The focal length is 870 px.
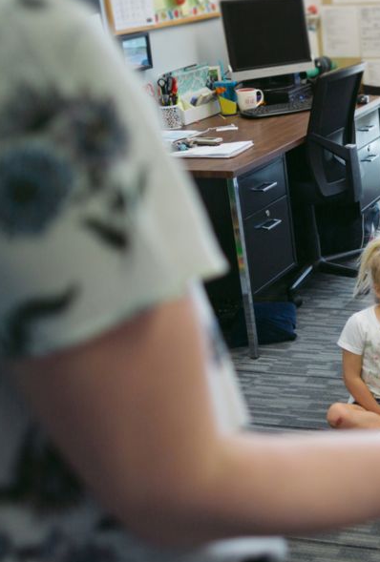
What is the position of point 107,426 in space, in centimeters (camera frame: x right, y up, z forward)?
(-4, -6, 37)

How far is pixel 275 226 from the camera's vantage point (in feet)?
11.3

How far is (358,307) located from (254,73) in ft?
4.41

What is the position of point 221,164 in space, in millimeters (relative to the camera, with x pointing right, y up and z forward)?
(116, 425, 3150)

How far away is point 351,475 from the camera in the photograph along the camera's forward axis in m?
0.47

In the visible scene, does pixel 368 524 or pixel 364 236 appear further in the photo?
pixel 364 236

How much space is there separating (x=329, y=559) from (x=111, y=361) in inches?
73.3

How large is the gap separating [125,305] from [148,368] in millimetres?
31

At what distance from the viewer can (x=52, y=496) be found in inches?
16.8

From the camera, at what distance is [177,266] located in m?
0.38

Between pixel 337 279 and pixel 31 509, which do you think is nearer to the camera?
pixel 31 509

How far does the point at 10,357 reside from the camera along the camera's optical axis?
364 mm

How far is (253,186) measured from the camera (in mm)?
3296

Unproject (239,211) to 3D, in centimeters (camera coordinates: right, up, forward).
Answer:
(18, 25, 316)

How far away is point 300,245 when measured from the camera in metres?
4.14

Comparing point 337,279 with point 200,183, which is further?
point 337,279

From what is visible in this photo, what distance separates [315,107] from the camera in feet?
11.5

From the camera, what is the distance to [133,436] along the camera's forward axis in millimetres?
379

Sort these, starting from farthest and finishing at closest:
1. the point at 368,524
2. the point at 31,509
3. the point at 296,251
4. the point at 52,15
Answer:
the point at 296,251, the point at 368,524, the point at 31,509, the point at 52,15

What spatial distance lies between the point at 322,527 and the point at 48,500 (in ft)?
0.48

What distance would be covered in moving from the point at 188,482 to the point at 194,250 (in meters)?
0.11

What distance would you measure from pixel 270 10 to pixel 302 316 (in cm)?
161

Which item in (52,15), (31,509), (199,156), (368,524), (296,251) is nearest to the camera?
(52,15)
